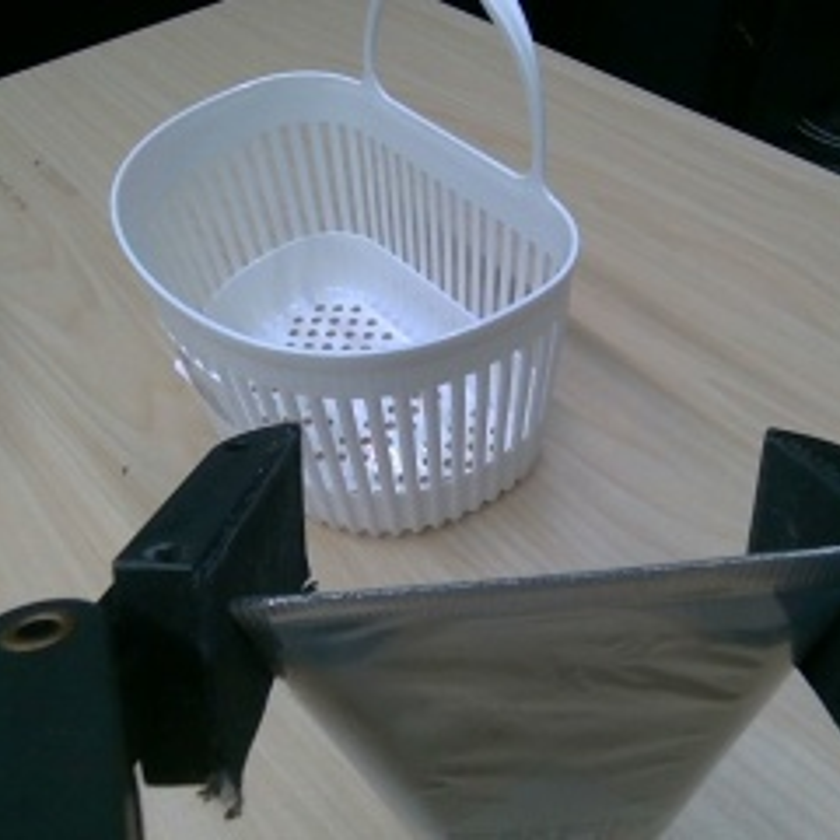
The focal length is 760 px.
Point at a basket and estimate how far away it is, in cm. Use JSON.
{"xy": [355, 253], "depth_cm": 34.1}
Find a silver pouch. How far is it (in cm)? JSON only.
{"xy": [533, 705], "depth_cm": 7.8}
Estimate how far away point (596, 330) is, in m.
0.343
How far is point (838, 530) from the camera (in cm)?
8.2
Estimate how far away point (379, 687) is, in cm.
7.6
